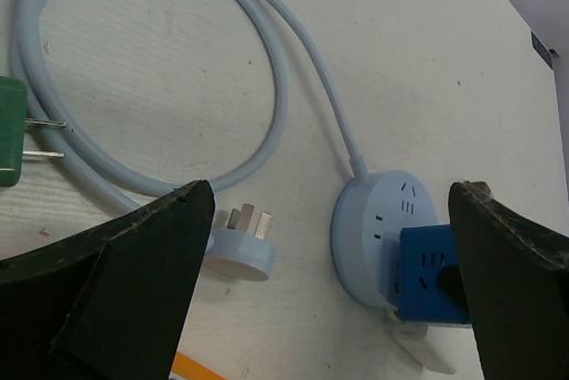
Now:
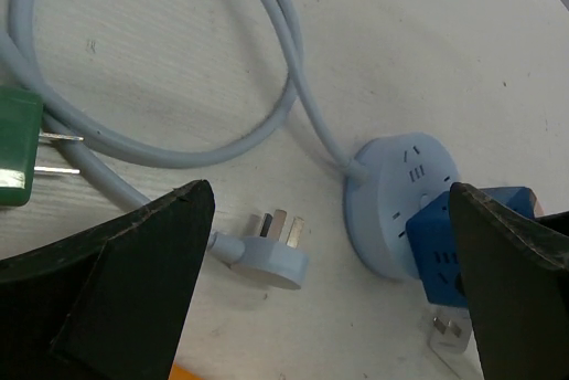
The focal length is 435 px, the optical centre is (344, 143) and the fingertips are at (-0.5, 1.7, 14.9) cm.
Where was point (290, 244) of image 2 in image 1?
[258, 236]
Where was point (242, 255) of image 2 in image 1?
[211, 247]
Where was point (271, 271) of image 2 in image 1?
[240, 261]
